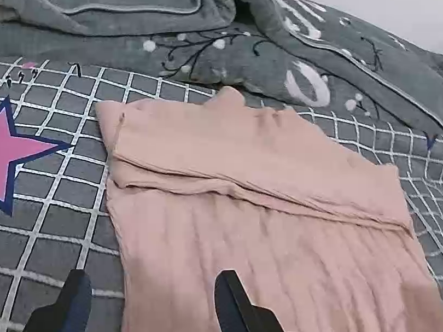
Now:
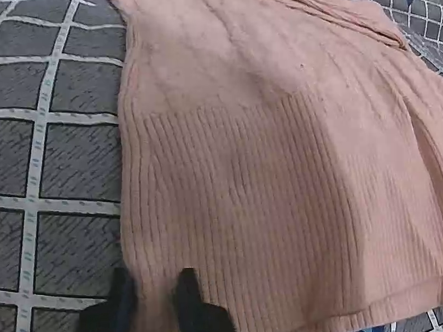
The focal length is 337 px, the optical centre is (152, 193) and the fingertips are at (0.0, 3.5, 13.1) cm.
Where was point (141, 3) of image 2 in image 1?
[142, 263]
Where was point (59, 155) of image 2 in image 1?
out of view
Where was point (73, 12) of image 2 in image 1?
[81, 265]
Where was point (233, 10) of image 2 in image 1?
[229, 249]
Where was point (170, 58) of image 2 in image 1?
out of view
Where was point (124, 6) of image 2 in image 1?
[127, 266]
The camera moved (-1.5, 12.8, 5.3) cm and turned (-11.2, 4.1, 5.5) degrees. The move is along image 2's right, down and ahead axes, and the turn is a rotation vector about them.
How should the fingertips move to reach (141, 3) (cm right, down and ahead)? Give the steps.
Same point in image 1: (142, 263)
Lens distortion: too large to triangulate
Estimated depth ≈ 19.4 cm
Right of the camera ≈ -0.7 cm
Down from the camera ≈ -12.4 cm
Offset = (right, down, depth) - fingertips = (-0.7, -12.4, 19.4) - (0.0, 3.5, 13.1) = (-0.7, -15.9, 6.3) cm
Between the fingers? no
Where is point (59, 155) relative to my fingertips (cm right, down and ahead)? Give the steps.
Same point in image 1: out of view, so can't triangulate
Estimated depth ≈ 13.7 cm
Right of the camera = (x - centre x) * depth / focal length = (59 - 152) * 13.7 / 337 = -3.8 cm
Down from the camera = (y - centre y) * depth / focal length = (155 - 193) * 13.7 / 337 = -1.5 cm
Offset = (right, down, depth) - fingertips = (-3.8, -1.5, 13.7) - (0.0, 3.5, 13.1) = (-3.8, -5.0, 0.6) cm
Between the fingers? no
